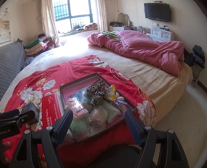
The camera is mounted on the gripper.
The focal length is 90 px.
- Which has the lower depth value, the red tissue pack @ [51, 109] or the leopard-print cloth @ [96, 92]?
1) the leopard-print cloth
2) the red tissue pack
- 2) the red tissue pack
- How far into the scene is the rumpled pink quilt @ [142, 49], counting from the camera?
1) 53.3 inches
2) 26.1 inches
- 2) 26.1 inches
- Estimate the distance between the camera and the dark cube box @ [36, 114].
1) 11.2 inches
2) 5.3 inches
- 1) 11.2 inches
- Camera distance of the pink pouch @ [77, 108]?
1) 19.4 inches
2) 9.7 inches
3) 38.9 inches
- 2) 9.7 inches
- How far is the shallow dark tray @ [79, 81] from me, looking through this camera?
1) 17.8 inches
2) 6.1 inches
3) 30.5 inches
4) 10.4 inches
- 1) 17.8 inches
